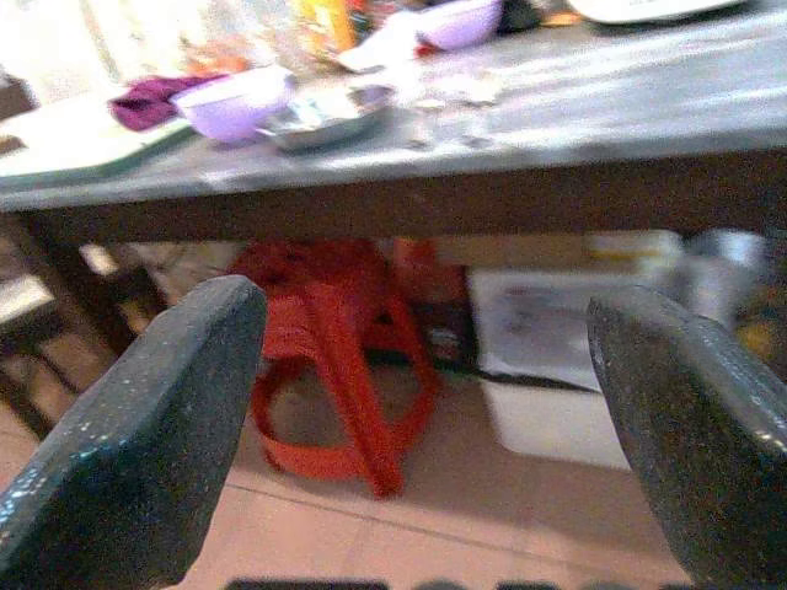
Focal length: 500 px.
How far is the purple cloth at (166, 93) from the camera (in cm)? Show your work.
True span ≈ 14.8 cm
Opposite edges: (116, 119), (199, 77)
Apparent span = sqrt((199 - 116)^2 + (119 - 77)^2) = 93 px
Depth = focal length * true span / apparent span = 500 * 14.8 / 93 = 79.6 cm
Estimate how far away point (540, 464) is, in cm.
95.8
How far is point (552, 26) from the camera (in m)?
0.809
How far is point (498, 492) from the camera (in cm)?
93.1
